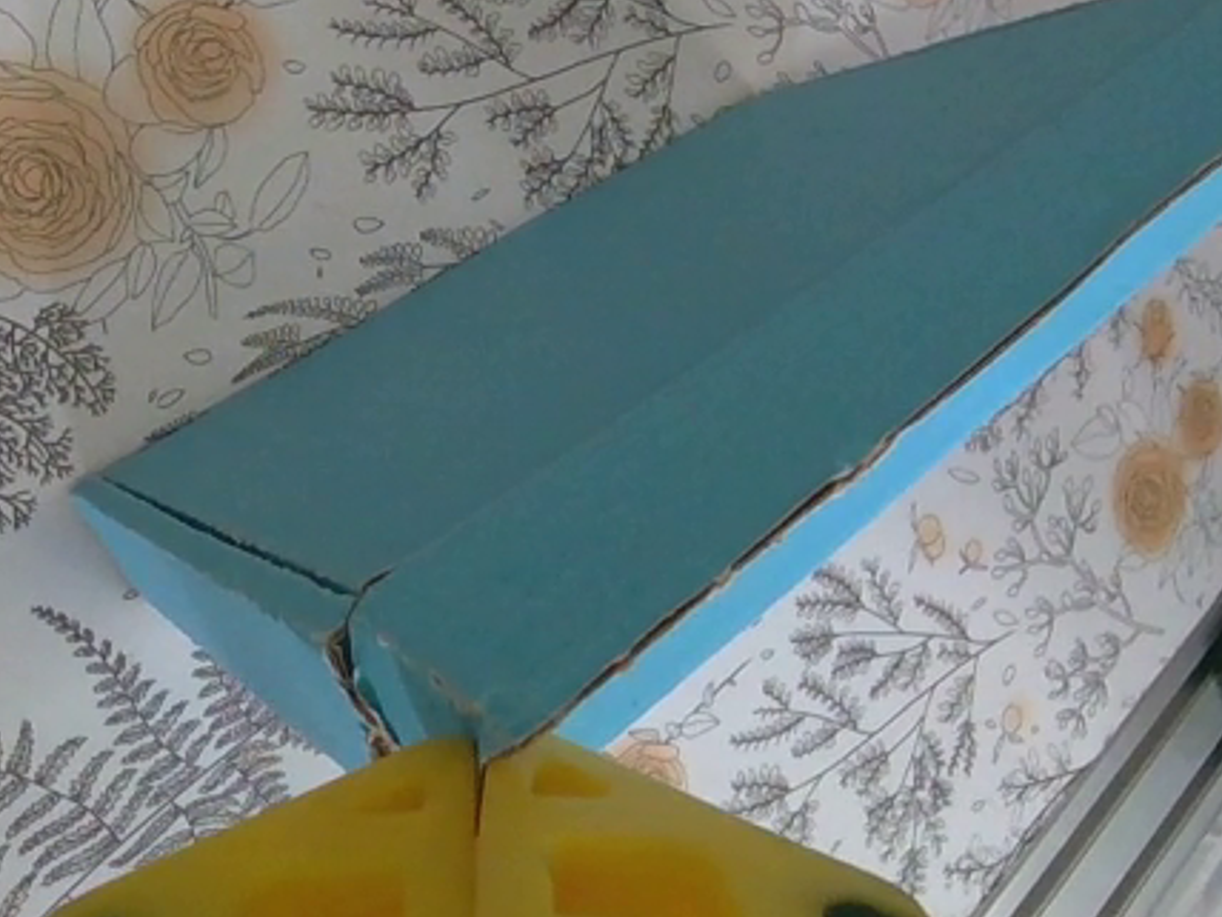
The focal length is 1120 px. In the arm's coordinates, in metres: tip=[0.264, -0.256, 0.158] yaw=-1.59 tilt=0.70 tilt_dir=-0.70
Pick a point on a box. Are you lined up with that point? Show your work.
Box: at (486, 521)
Going straight down, the gripper lands at: (360, 726)
Offset right in the picture ≈ 0.013 m
Offset up in the picture ≈ 0.021 m
Picture right, in the arm's axes = (cos(yaw), sin(yaw)) = (cos(-1.59), sin(-1.59)) = (-0.019, -1.000)
Picture up, in the arm's axes = (-sin(yaw), cos(yaw)) = (1.000, -0.019)
Move = offset right × picture right + offset up × picture up = 0.013 × (-0.019, -1.000) + 0.021 × (1.000, -0.019) = (0.021, -0.013) m
New position = tip + move = (0.264, -0.256) + (0.021, -0.013) = (0.285, -0.269) m
Length of the move = √(0.021² + (-0.013)²) = 0.025 m
Lined up (within 0.02 m)? 0.025 ≥ 0.02, so no
